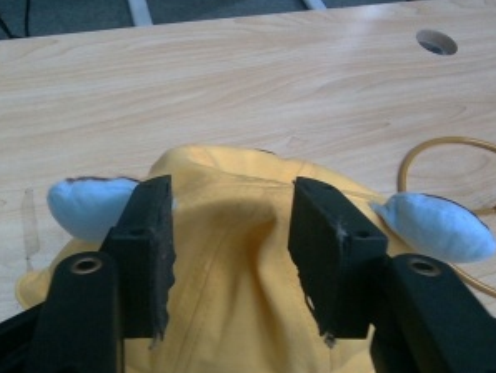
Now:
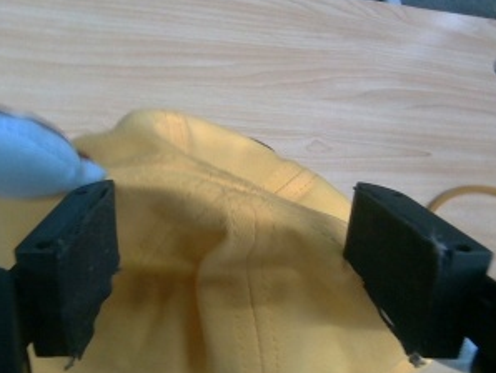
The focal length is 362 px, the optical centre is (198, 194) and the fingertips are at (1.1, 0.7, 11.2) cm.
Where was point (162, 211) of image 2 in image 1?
[219, 221]
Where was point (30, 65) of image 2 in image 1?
[35, 139]
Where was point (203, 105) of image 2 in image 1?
[191, 133]
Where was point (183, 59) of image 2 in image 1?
[162, 99]
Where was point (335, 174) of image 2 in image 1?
[319, 159]
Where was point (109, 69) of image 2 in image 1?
[102, 124]
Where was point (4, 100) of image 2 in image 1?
[22, 173]
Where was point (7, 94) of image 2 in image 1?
[23, 167]
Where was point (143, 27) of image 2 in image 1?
[120, 82]
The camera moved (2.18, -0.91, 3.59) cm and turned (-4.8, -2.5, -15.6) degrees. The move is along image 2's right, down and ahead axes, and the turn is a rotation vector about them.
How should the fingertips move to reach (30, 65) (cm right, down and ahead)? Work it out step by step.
In image 1: (35, 139)
Lens distortion: small
Corrected for the turn = (35, 139) rotated by (4.8, 2.5, 15.6) degrees = (75, 69)
Disparity in x = 75 − 30 = 45 px
Pixels from centre = 75 − 198 = -123 px
Depth = (focal length × move right − pixels from centre × move ahead) / disparity = (362 × 2.18 − (-123) × 3.59) / 45 = (789.16 − (-441.57)) / 45 = 1230.73 / 45 = 27.3 cm
Right of the camera = (x − centre x) × depth / focal length = (30 − 198) × 27.3 / 362 = -12.7 cm
Down from the camera = (y − centre y) × depth / focal length = (65 − 194) × 27.3 / 362 = -9.7 cm
From the fingertips = (right, down, depth) − fingertips = (-12.7, -9.7, 27.3) − (1.1, 0.7, 11.2) = (-13.8, -10.4, 16.1) cm
Between the fingers? no
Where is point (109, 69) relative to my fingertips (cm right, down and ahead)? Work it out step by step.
In image 1: (102, 124)
Lens distortion: small
Corrected for the turn = (102, 124) rotated by (4.8, 2.5, 15.6) degrees = (143, 71)
Disparity in x = 143 − 109 = 34 px
Pixels from centre = 143 − 198 = -55 px
Depth = (focal length × move right − pixels from centre × move ahead) / disparity = (362 × 2.18 − (-55) × 3.59) / 34 = (789.16 − (-197.45)) / 34 = 986.61 / 34 = 29.0 cm
Right of the camera = (x − centre x) × depth / focal length = (109 − 198) × 29.0 / 362 = -7.1 cm
Down from the camera = (y − centre y) × depth / focal length = (69 − 194) × 29.0 / 362 = -10.0 cm
From the fingertips = (right, down, depth) − fingertips = (-7.1, -10.0, 29.0) − (1.1, 0.7, 11.2) = (-8.2, -10.7, 17.8) cm
Between the fingers? no
